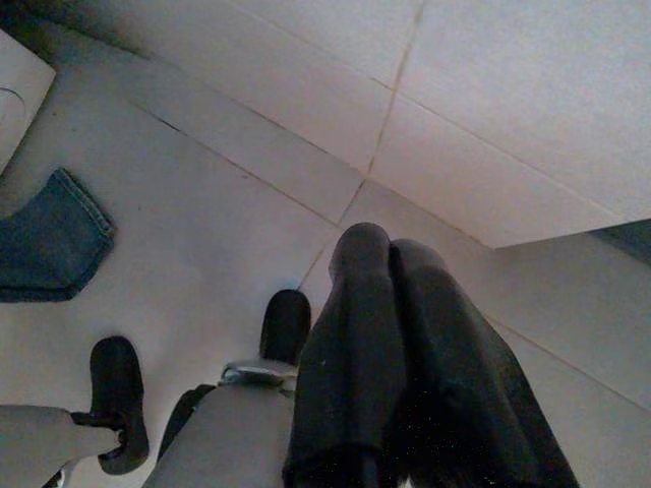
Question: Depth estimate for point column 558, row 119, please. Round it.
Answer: The camera sees point column 558, row 119 at a depth of 28 cm.

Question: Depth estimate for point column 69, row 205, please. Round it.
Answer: The camera sees point column 69, row 205 at a depth of 64 cm.

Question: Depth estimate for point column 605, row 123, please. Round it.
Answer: The camera sees point column 605, row 123 at a depth of 26 cm.

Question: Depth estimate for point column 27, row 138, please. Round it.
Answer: The camera sees point column 27, row 138 at a depth of 66 cm.

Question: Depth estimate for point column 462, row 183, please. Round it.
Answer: The camera sees point column 462, row 183 at a depth of 46 cm.

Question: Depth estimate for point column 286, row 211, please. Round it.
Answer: The camera sees point column 286, row 211 at a depth of 65 cm.

